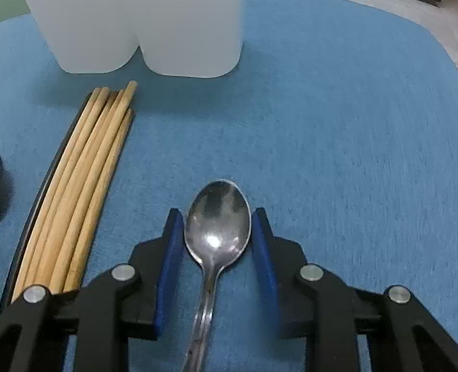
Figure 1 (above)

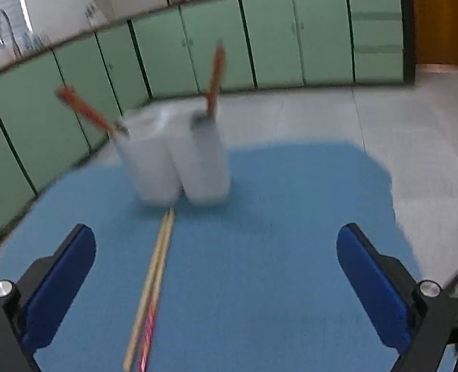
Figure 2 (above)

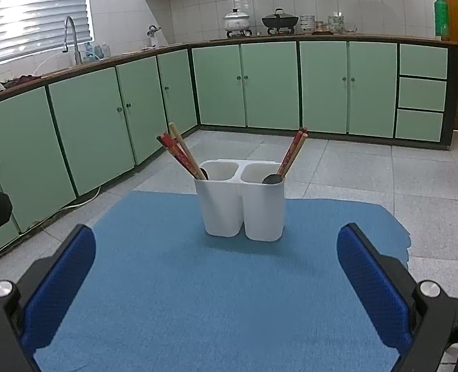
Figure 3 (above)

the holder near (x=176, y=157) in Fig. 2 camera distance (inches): 15.0
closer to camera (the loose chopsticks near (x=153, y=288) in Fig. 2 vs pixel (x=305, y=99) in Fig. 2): loose chopsticks near (x=153, y=288) in Fig. 2
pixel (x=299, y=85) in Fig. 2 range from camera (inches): 79.5
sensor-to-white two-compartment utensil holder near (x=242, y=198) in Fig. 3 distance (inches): 19.0
